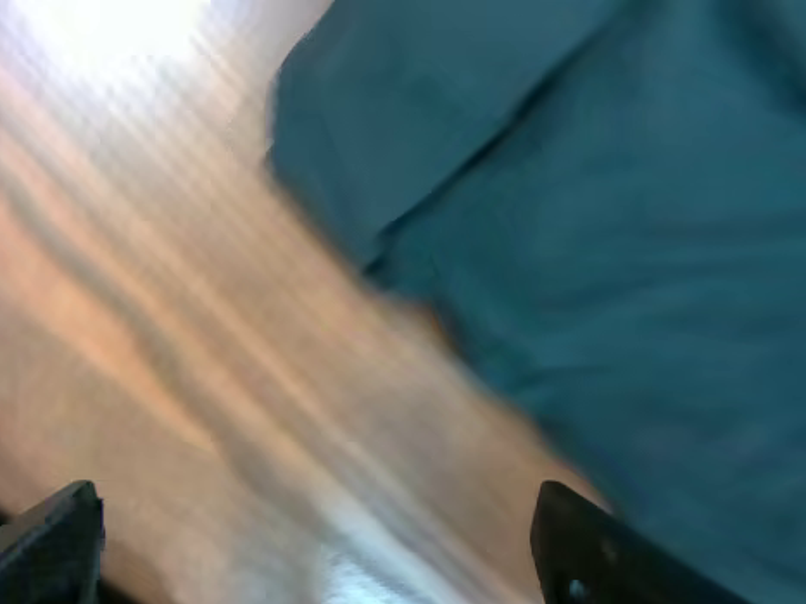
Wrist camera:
[INFO] left/right shift for the garment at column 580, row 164: Right 5 in
[INFO] the garment forward distance from tips along the gripper's axis: 8 in
